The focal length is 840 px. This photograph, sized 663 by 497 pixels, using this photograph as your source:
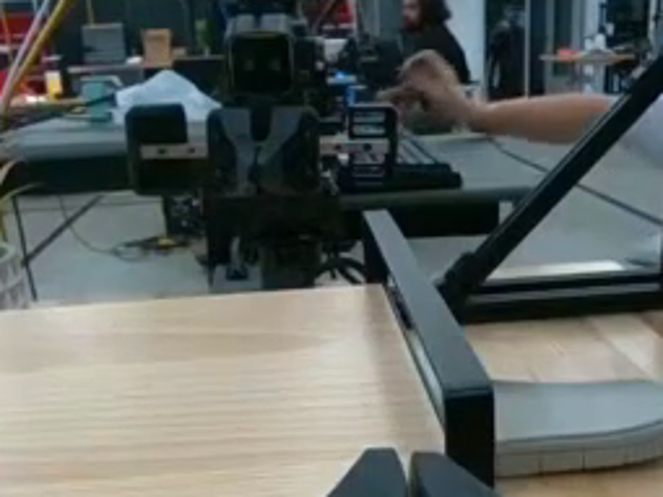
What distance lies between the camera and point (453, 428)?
173mm

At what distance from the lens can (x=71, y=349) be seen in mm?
336

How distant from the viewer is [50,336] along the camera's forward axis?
354 mm

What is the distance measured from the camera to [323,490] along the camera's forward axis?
210 mm

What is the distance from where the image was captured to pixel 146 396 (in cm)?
28.0

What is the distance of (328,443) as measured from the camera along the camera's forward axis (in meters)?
0.24

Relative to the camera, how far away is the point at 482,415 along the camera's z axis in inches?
6.80

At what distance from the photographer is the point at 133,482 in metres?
0.22
